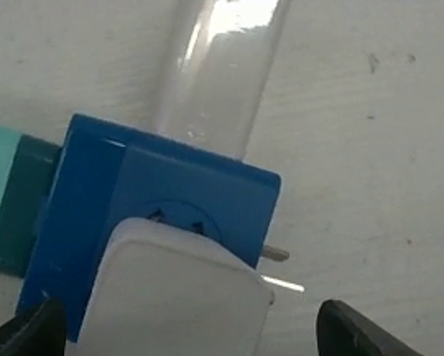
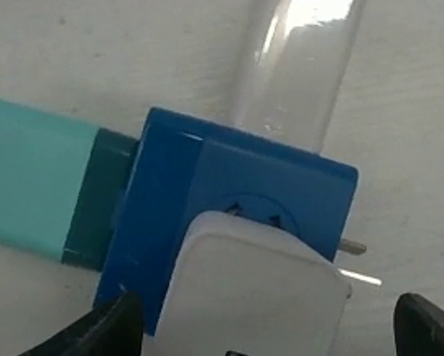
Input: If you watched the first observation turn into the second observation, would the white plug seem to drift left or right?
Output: right
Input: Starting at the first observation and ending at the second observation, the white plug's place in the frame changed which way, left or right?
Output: right
